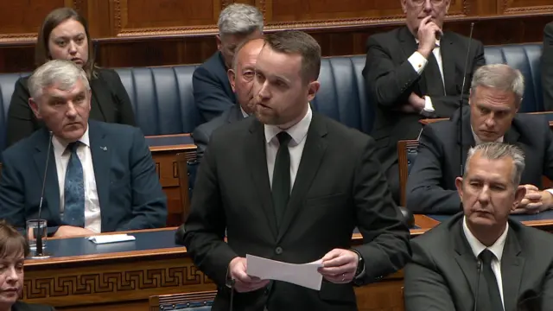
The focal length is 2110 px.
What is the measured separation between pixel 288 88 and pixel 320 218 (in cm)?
31

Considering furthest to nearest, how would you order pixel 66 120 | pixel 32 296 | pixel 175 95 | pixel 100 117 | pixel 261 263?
pixel 175 95
pixel 100 117
pixel 66 120
pixel 32 296
pixel 261 263

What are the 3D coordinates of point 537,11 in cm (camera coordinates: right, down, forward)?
(150, -83, 1214)

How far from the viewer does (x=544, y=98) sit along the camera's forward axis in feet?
35.1

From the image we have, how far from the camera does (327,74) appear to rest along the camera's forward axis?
1062cm

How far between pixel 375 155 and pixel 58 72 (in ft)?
8.07

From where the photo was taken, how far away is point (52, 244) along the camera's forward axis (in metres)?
6.41

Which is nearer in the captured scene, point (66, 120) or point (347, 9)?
point (66, 120)

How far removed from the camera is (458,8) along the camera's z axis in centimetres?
1195

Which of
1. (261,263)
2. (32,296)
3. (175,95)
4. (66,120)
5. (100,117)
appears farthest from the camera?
(175,95)

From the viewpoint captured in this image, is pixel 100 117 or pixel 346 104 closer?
pixel 100 117

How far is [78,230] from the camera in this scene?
686 centimetres

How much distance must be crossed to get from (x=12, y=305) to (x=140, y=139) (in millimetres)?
2159

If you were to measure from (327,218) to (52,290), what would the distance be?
1467 millimetres

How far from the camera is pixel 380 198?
4730mm

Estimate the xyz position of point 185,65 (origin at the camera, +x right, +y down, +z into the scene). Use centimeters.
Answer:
(-46, -46, 1070)

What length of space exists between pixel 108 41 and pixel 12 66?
54 cm

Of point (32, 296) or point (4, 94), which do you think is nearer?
point (32, 296)

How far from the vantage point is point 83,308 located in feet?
19.7

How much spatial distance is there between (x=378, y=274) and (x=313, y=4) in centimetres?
696

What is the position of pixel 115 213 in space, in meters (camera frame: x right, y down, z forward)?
(-0.55, 0.20, 7.17)

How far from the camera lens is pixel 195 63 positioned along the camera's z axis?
36.6 feet

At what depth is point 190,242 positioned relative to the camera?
4.86 m
